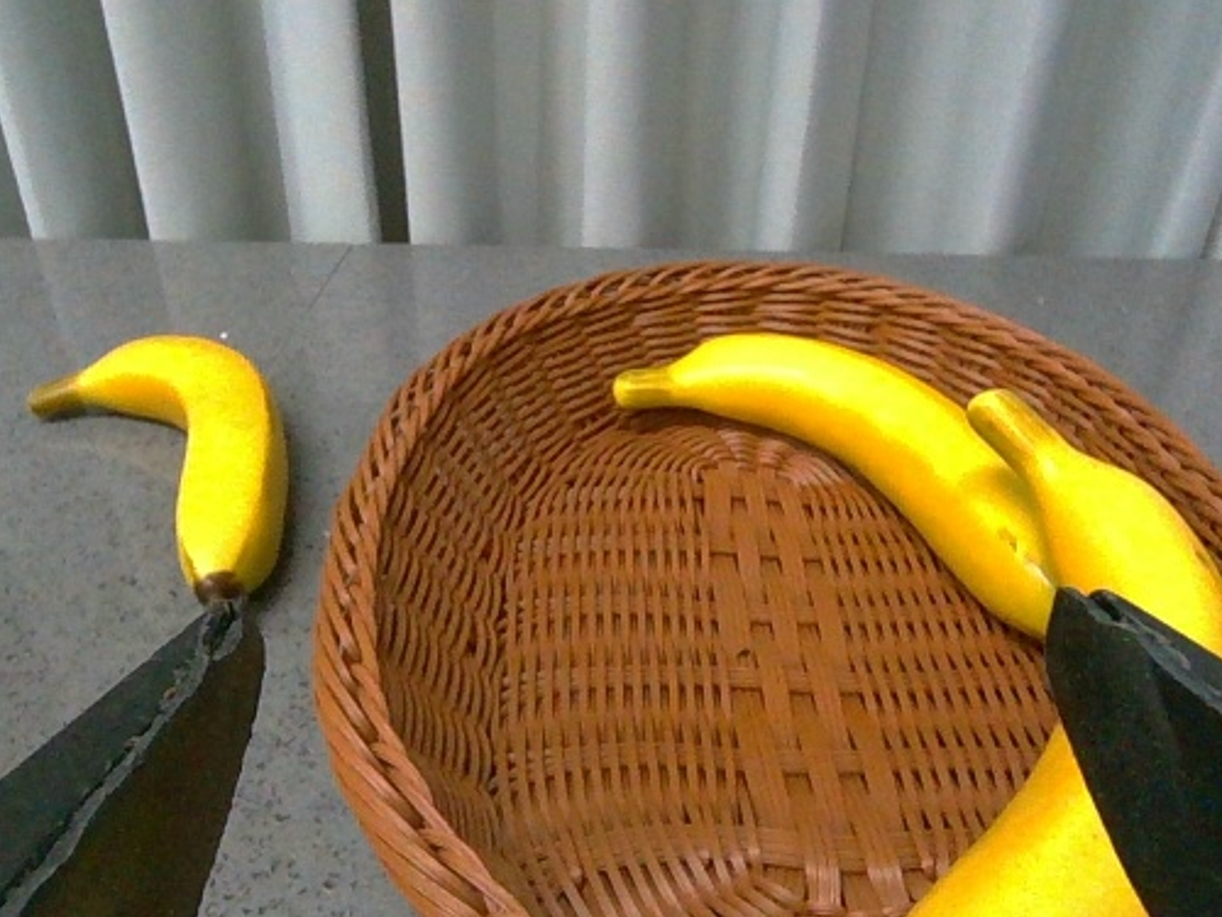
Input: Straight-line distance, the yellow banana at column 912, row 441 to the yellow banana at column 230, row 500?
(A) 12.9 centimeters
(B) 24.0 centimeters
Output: (B) 24.0 centimeters
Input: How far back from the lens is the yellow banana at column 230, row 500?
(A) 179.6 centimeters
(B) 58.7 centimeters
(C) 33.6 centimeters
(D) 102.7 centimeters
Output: (C) 33.6 centimeters
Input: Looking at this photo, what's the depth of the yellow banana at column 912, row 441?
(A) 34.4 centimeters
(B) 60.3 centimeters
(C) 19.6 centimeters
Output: (A) 34.4 centimeters
